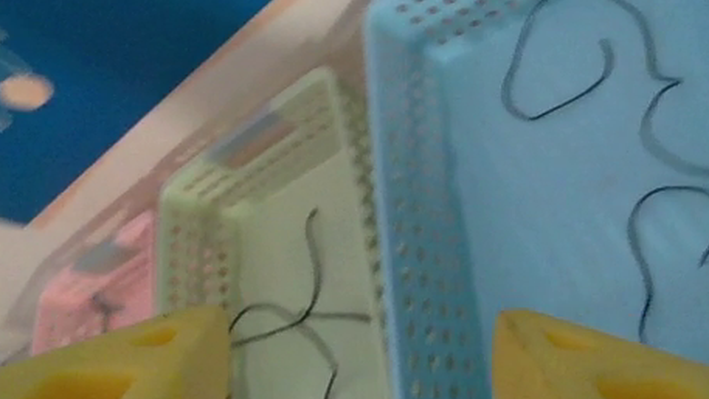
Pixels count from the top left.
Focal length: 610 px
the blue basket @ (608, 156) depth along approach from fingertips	9.4 in
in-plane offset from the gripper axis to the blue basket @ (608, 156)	right: 5.7 in / down: 4.2 in
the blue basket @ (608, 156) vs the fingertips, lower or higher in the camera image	higher
